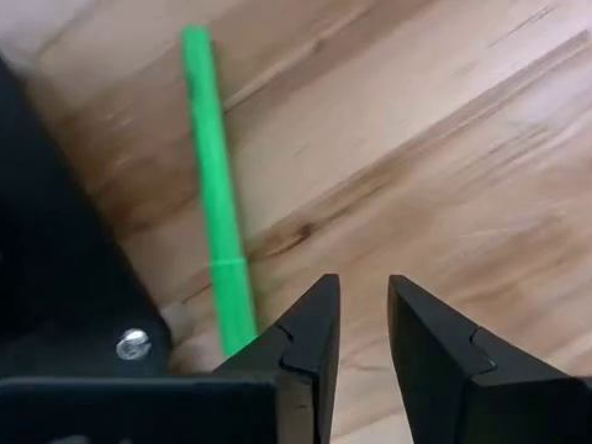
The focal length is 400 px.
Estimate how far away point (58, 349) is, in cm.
11.9
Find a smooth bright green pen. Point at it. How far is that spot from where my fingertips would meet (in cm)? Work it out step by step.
Where the fingertips would meet: at (370, 294), depth ~ 11.0 cm
Smooth bright green pen: at (218, 252), depth ~ 12.6 cm
Ahead = object depth - fingertip depth = 12.6 - 11.0 = 1.6 cm
Right of the fingertips ~ -4.6 cm
Down from the fingertips ~ -1.0 cm
Total distance = sqrt(ahead**2 + right**2 + down**2) = sqrt(1.6**2 + (-4.6)**2 + (-1.0)**2) = 5.0 cm
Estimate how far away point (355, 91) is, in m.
0.130
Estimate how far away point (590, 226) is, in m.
0.125
